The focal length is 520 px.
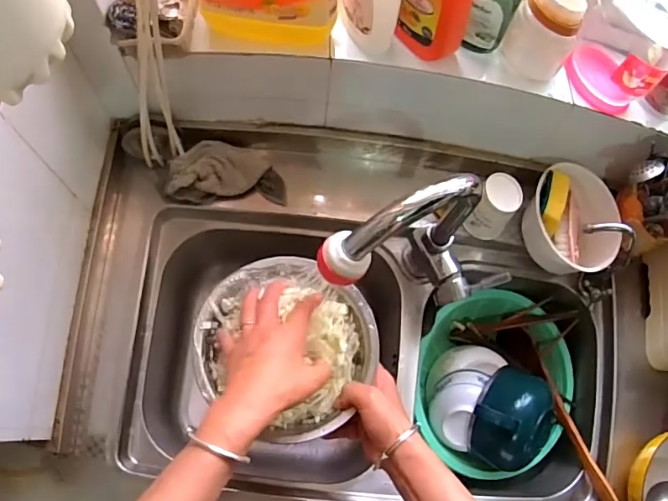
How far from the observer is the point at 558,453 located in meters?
0.720

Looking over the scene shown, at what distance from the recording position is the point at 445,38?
1.706 feet

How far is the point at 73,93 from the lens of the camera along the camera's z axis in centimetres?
53.2

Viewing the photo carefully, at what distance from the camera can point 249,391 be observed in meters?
0.413

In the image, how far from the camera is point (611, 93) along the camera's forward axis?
1.859 feet

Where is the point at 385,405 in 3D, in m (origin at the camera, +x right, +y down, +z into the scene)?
(0.054, 0.145, 0.478)

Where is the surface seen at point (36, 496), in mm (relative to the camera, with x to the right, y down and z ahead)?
(-427, 364, 604)

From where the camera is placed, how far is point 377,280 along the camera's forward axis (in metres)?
0.739

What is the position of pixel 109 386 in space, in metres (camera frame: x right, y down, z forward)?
(-0.282, 0.172, 0.594)

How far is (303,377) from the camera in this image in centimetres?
44.4

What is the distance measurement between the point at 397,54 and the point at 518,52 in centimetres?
15.4

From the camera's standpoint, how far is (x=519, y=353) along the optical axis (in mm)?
779

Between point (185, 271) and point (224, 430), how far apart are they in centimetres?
35.8

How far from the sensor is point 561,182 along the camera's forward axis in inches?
25.17
